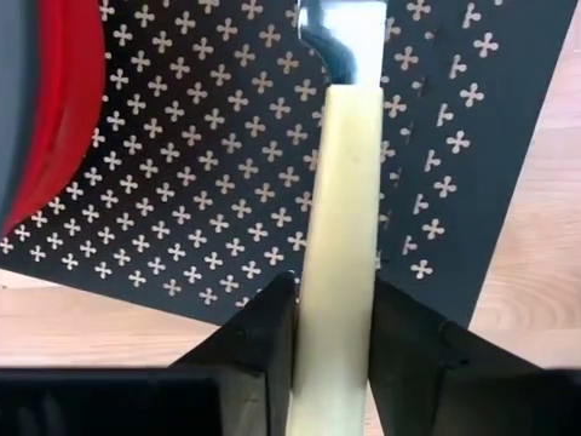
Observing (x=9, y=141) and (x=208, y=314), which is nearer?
(x=9, y=141)

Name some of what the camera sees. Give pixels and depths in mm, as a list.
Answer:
- metal blade (338, 24): 105 mm
- yellow-handled knife (334, 230): 93 mm

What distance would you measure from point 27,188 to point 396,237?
0.393ft

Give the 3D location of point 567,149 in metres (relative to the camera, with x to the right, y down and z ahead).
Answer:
(0.182, -0.045, 0.258)

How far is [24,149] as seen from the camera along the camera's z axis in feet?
0.256

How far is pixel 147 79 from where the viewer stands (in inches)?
5.83

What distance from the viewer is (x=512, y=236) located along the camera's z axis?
0.903 feet

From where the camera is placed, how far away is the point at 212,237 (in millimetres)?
160

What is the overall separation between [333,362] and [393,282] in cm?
7.0

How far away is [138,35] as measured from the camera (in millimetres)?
145

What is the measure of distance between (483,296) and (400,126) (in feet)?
0.661

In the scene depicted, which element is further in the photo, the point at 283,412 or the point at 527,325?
the point at 527,325

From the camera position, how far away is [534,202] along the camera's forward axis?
268 mm

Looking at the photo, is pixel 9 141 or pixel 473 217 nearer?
pixel 9 141

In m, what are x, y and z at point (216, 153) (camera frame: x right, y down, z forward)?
(-0.029, -0.025, 0.151)

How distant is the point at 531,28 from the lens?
0.127 m

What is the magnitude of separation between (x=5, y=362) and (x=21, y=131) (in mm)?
392

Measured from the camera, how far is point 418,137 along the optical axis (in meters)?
0.140
